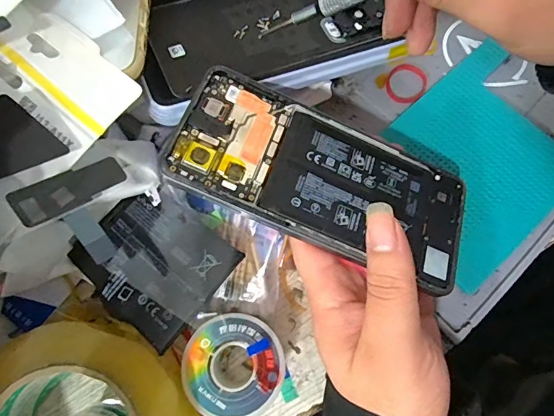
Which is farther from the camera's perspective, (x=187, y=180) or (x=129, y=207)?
(x=129, y=207)

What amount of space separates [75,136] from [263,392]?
160mm

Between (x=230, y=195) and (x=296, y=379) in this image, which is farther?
(x=296, y=379)

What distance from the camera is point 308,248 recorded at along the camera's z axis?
20.8 cm

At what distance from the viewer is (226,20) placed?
0.261 metres

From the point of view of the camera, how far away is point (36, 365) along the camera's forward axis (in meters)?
0.201

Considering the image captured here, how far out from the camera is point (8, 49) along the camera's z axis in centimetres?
20.8

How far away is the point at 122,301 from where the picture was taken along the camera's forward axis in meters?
0.221

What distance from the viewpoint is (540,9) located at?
0.160m

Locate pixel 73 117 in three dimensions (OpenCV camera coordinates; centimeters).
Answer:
(-9.9, -4.4, 19.8)

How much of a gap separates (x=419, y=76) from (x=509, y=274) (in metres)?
0.149

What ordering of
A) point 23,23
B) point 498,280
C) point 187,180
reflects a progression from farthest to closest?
point 498,280 > point 23,23 > point 187,180

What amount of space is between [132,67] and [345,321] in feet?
0.552

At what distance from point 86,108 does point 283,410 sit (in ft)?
0.645

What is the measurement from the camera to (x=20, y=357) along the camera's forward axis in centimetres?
20.1

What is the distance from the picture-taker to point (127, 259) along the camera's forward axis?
231 mm

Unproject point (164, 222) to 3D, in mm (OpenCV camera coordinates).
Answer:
(-65, 8, 236)

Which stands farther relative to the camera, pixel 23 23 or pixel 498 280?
pixel 498 280

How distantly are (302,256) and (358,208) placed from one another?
0.127 ft

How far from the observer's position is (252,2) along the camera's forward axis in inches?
10.63

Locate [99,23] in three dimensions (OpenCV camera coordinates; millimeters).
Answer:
(-98, -102, 224)

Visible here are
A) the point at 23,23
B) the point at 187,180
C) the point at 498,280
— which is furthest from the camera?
the point at 498,280

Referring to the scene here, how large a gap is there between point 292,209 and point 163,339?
9.4 centimetres
